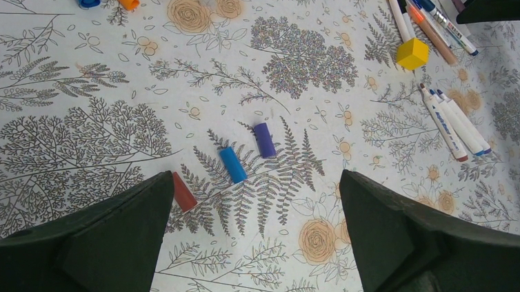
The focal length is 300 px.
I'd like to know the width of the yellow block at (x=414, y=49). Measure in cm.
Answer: about 3.9 cm
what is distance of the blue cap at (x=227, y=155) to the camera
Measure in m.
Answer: about 0.247 m
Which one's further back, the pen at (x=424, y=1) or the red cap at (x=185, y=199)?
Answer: the pen
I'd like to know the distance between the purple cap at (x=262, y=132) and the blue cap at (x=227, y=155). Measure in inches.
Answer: about 1.5 in
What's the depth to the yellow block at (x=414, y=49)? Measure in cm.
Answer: about 35.1 cm
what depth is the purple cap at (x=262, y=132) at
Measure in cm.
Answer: about 26.5 cm
